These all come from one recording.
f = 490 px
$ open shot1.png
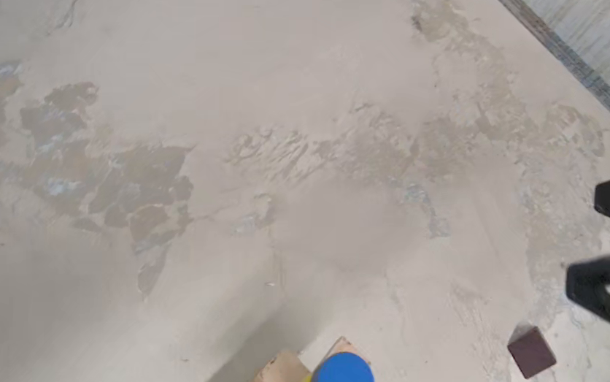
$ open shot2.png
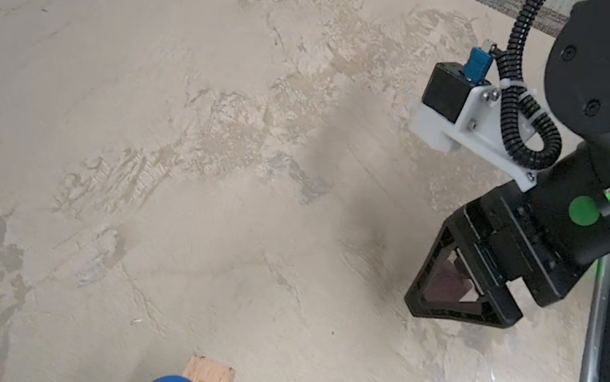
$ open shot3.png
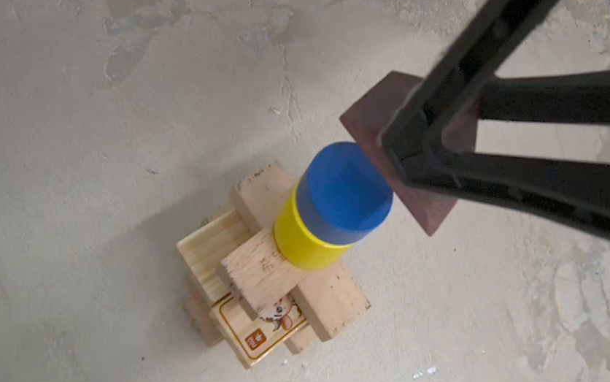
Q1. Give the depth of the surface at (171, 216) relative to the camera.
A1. 26.4 cm

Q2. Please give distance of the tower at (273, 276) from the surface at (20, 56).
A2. 18.2 cm

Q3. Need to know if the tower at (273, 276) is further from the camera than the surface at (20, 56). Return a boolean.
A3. false

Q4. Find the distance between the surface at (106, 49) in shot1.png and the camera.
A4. 44.0 cm

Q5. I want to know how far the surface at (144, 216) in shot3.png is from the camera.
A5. 26.1 cm

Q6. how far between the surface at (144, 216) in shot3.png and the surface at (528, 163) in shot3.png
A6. 20.7 cm

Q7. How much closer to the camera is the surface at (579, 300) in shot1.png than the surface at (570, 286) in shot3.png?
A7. 12.1 cm

